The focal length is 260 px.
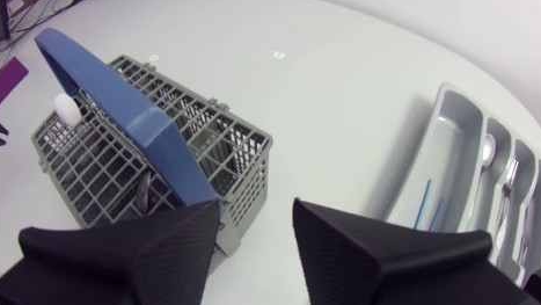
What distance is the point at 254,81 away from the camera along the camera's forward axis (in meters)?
0.401

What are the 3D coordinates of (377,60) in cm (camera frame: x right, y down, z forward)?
(19.7, -16.5, 43.5)

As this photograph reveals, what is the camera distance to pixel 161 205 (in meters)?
0.167

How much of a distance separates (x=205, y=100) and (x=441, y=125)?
356 mm

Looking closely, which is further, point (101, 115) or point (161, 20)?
point (161, 20)

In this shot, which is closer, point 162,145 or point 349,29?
point 162,145

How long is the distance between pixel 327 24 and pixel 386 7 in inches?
6.62

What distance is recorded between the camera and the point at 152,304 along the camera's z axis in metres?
0.048

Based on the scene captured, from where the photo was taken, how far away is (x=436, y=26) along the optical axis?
0.468 meters

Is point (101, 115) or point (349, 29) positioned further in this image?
point (349, 29)

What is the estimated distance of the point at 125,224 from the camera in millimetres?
62

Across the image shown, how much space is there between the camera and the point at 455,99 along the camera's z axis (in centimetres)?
32.5

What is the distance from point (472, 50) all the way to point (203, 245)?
67.6 cm

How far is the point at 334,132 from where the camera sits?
34.9 centimetres

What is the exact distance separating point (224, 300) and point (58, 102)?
254mm

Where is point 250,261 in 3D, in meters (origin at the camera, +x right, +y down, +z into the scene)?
(-0.020, 0.115, 0.260)

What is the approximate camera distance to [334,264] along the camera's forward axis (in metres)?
0.066

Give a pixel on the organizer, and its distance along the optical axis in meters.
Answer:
(453, 131), 0.348 meters
